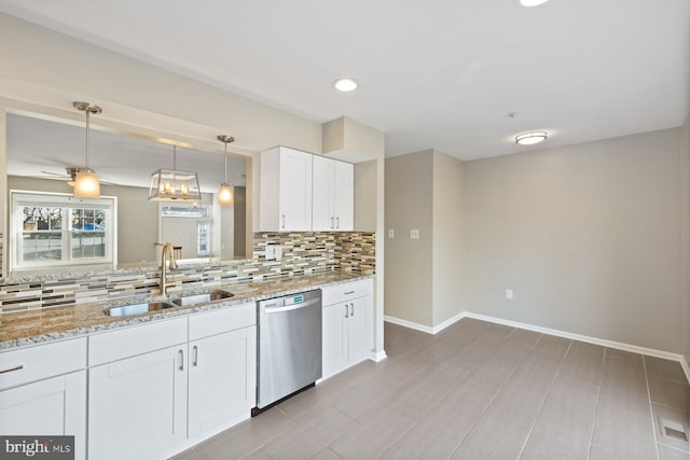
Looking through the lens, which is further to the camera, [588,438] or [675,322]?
[675,322]

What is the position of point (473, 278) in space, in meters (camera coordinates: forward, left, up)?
(4.62, -1.97, -0.74)

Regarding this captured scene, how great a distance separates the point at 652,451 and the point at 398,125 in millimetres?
3104

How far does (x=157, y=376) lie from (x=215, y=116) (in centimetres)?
179

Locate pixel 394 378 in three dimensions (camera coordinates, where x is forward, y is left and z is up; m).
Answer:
(2.82, -0.46, -1.39)

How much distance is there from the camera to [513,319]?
4.24 meters

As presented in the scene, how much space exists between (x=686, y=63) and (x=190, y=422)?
3.90 meters

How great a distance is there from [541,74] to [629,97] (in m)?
1.00

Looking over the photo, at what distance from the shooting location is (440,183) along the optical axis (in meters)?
4.12

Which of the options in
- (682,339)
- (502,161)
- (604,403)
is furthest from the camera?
(502,161)

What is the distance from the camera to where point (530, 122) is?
3.02 metres

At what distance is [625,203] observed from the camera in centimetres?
342

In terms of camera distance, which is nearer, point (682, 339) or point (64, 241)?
point (64, 241)

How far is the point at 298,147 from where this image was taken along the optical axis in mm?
2846

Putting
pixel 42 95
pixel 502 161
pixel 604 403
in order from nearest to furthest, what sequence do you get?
pixel 42 95 < pixel 604 403 < pixel 502 161

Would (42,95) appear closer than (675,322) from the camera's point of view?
Yes

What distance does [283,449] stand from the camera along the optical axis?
1.91 metres

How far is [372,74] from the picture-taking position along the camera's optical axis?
84.7 inches

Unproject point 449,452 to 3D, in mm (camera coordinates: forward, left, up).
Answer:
(1898, -654, -1402)

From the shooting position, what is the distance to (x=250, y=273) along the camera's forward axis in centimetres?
286

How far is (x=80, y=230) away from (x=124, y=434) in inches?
69.8

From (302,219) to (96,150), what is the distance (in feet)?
7.24

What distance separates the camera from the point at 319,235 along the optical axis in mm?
3525
